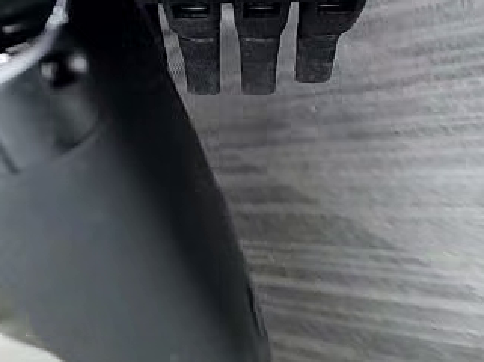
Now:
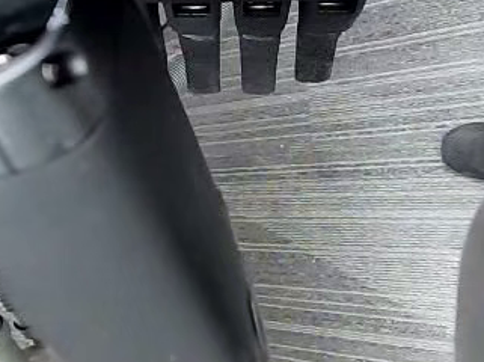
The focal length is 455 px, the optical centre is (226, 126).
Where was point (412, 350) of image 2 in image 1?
[438, 311]
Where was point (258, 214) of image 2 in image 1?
[288, 176]
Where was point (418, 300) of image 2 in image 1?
[444, 260]
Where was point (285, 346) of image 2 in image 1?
[312, 306]
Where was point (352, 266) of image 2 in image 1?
[379, 226]
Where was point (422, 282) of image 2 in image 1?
[450, 241]
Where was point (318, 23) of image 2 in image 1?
on the gripper
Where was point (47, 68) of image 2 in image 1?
on the gripper
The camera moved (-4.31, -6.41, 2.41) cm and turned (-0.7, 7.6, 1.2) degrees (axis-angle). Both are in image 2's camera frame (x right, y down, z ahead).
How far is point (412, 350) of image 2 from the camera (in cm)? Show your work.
Same point in image 1: (438, 311)
Lens distortion: small
With the camera's turn undone = (438, 311) rotated by (0.7, -7.6, -1.2) degrees = (371, 292)
Shift in y = 292 − 350 = -58 px
Pixels from centre = 292 − 126 = 166 px
Depth = (focal length × move down − pixels from centre × move ahead) ÷ shift = (455 × (-6.41) − 166 × 2.41) ÷ (-58) = (-2916.55 − 400.06) ÷ (-58) = -3316.61 ÷ (-58) = 57.2 cm
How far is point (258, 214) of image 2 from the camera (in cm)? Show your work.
Same point in image 1: (288, 176)
Lens distortion: small
With the camera's turn undone = (288, 176) rotated by (0.7, -7.6, -1.2) degrees = (228, 169)
Shift in y = 169 − 214 = -45 px
Pixels from centre = 169 − 126 = 43 px
Depth = (focal length × move down − pixels from centre × move ahead) ÷ shift = (455 × (-6.41) − 43 × 2.41) ÷ (-45) = (-2916.55 − 103.63) ÷ (-45) = -3020.18 ÷ (-45) = 67.1 cm
